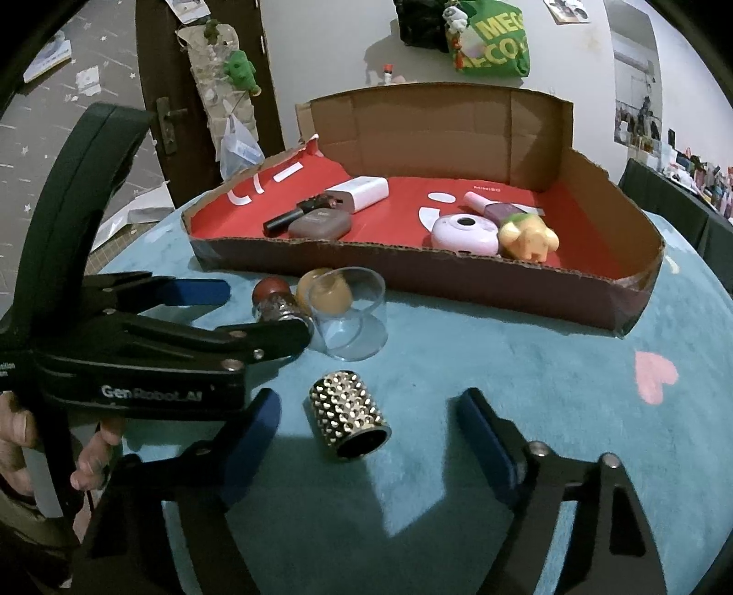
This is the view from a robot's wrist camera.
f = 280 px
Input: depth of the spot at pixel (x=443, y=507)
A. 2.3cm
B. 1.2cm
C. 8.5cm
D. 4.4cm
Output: C. 8.5cm
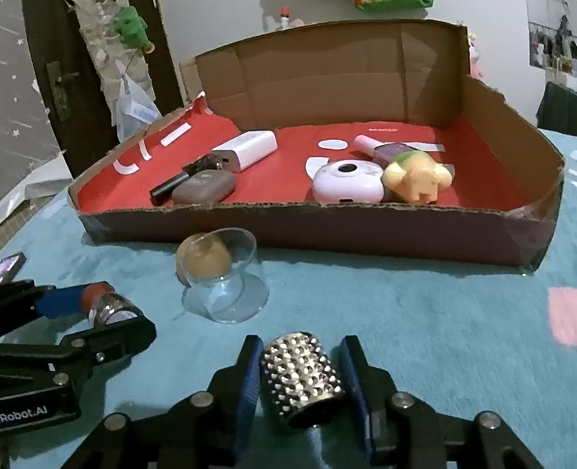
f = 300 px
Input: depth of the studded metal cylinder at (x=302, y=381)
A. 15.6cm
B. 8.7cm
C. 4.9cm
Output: B. 8.7cm
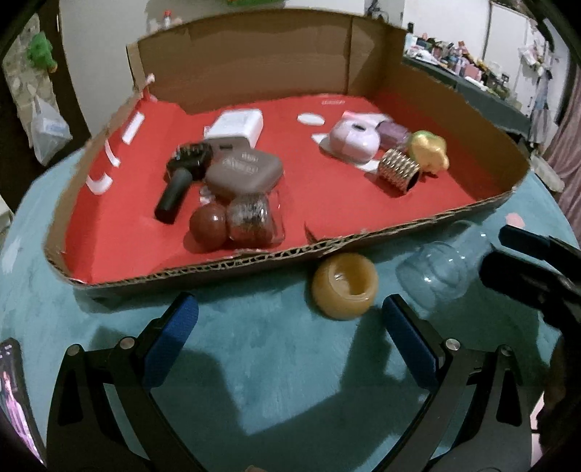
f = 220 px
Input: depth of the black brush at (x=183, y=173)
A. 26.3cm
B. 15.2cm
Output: B. 15.2cm
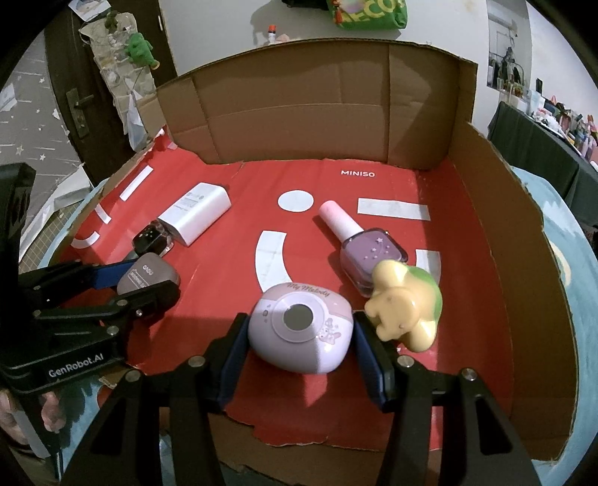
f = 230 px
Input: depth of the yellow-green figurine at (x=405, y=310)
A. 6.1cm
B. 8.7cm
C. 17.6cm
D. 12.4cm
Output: B. 8.7cm
